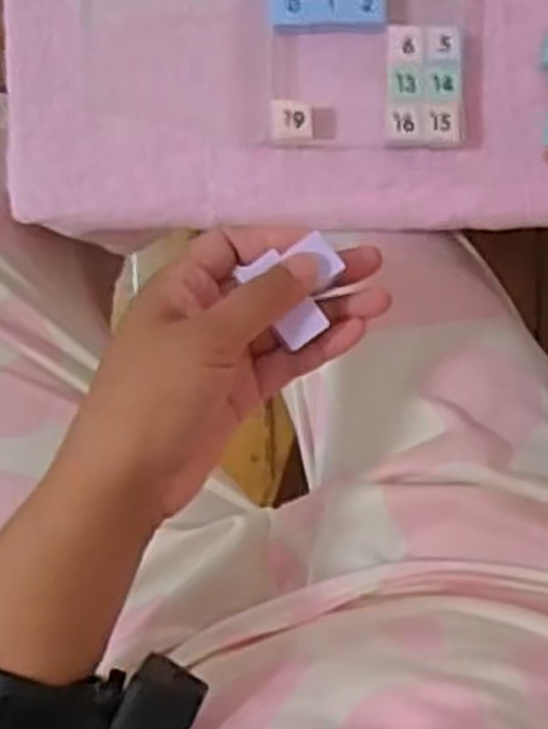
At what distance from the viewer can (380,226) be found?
1.771 feet

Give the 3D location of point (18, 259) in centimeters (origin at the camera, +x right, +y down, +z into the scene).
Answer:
(-15.1, -6.2, 57.7)

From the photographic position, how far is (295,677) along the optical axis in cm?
38.9

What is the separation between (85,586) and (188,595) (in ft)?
0.48

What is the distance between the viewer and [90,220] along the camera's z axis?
54.4 centimetres

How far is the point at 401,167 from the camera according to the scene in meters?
0.53

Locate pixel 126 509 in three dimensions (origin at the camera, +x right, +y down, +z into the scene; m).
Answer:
(-0.055, 0.056, 0.360)

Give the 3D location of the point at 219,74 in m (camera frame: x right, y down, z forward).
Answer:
(-0.029, -0.164, 0.531)

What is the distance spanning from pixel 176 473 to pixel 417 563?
16.7cm

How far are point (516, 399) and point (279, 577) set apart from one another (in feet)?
0.55

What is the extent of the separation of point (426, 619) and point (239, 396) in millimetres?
136

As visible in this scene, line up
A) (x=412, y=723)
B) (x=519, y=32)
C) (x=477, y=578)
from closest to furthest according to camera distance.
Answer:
(x=412, y=723)
(x=477, y=578)
(x=519, y=32)

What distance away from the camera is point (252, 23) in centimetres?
51.5

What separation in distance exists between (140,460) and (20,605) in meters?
0.07

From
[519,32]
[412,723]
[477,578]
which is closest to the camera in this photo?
[412,723]

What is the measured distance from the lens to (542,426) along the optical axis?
490 mm

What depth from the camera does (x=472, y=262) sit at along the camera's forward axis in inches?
22.23

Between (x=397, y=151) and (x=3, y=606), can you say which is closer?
(x=3, y=606)

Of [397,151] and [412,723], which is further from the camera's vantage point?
[397,151]

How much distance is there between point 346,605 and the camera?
1.508ft

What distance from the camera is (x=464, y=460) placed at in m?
0.47

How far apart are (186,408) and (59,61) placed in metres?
0.27

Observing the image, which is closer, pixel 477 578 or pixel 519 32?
pixel 477 578
